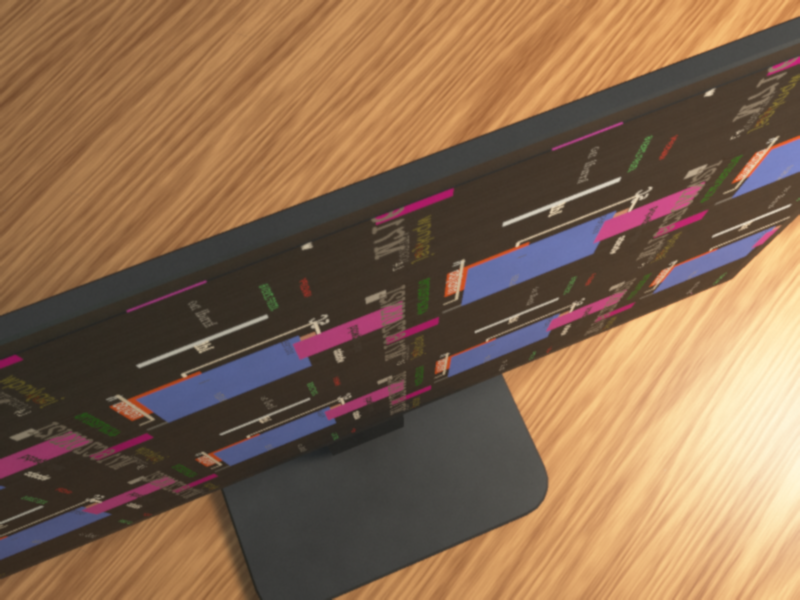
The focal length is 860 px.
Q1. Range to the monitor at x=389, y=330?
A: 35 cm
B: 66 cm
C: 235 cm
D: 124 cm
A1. A

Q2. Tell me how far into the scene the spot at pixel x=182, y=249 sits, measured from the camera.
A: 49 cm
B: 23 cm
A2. B

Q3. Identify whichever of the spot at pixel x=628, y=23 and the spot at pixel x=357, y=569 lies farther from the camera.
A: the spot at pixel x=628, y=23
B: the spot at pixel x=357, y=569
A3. A

